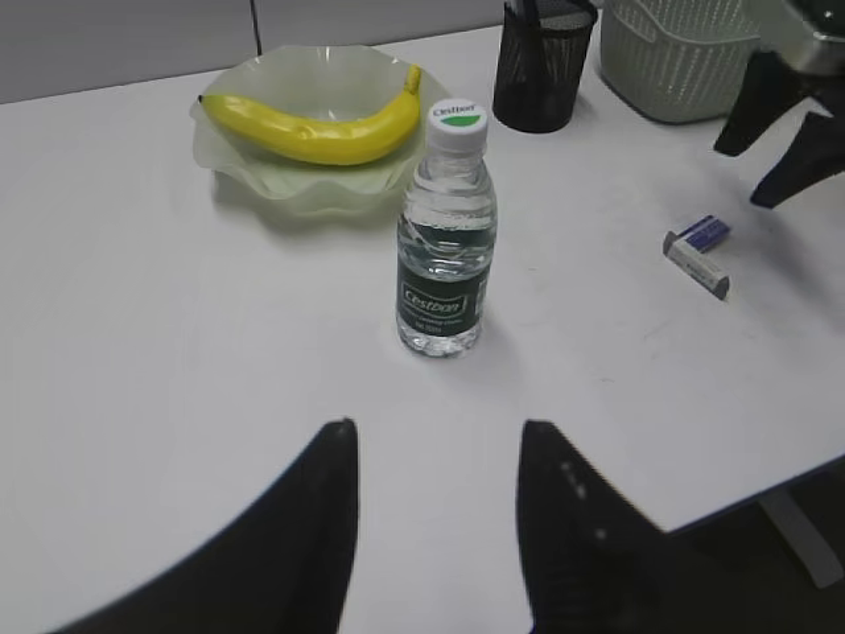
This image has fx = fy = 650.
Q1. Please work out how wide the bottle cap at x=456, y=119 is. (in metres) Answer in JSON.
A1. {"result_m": 0.029}

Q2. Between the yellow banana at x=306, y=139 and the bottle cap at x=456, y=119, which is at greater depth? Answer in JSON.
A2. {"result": "yellow banana"}

